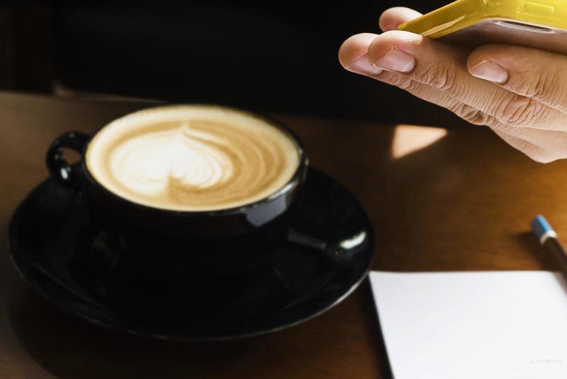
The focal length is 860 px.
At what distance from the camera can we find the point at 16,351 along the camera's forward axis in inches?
18.0

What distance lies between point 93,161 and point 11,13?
3.01ft

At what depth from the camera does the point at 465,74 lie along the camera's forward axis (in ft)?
1.42

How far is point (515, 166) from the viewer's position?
659 mm

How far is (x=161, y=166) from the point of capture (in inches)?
20.1

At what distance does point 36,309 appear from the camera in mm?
489

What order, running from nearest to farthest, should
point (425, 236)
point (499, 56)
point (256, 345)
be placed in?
point (499, 56) < point (256, 345) < point (425, 236)

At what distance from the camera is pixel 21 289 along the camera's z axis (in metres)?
0.51

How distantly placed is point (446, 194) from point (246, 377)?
0.24 meters

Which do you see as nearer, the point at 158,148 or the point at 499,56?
the point at 499,56

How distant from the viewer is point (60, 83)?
1.23m

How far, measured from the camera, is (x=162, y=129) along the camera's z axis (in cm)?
55

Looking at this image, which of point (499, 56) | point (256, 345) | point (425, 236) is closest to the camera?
point (499, 56)

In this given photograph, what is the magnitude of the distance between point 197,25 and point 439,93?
2.20 ft

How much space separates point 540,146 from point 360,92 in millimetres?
547

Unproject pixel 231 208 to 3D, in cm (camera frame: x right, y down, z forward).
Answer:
(-3, 1, 46)

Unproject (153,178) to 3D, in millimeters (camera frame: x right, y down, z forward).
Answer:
(-75, -7, 499)

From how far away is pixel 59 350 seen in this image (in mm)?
461

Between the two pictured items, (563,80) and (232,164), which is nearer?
(563,80)

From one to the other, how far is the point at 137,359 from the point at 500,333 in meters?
0.20

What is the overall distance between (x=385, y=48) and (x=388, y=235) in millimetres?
183

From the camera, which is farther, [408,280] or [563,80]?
[408,280]

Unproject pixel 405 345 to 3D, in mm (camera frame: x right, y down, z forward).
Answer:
(66, 84, 464)
